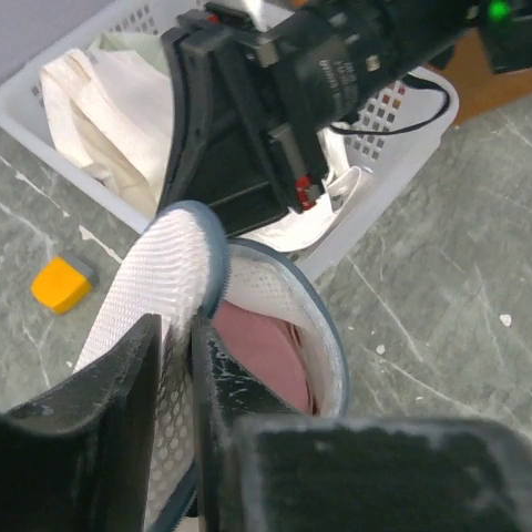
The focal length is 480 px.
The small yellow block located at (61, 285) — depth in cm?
43.4 cm

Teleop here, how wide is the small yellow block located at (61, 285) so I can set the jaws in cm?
5.0 cm

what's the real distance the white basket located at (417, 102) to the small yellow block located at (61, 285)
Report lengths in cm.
34.9 cm

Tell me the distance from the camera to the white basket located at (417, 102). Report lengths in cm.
40.4 cm

